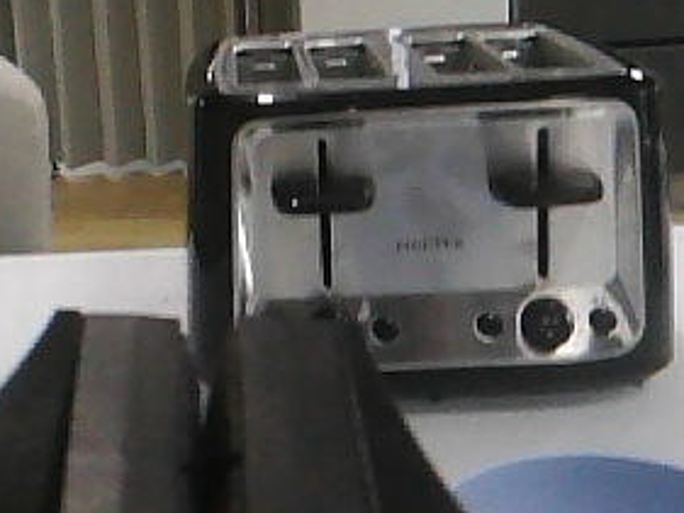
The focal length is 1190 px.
(1) Please report the distance between the lens and pixel [668, 373]. No need to be exact.
Solution: 716 mm
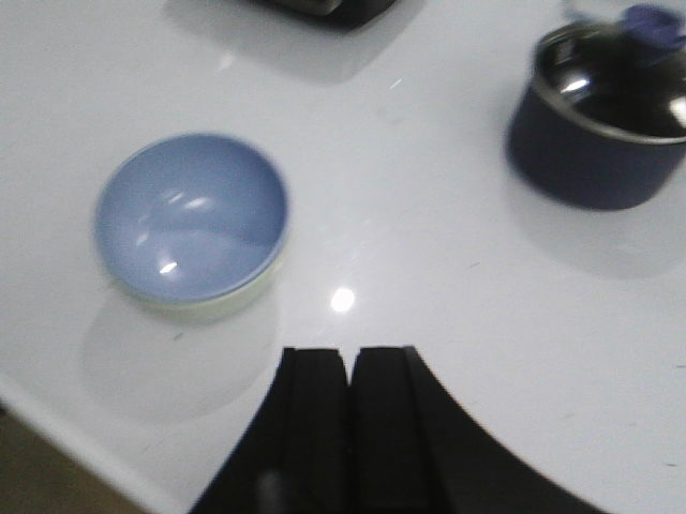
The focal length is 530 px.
(2) Please report the distance between the lens and pixel [353, 335]. No need to be exact.
Solution: 401 mm
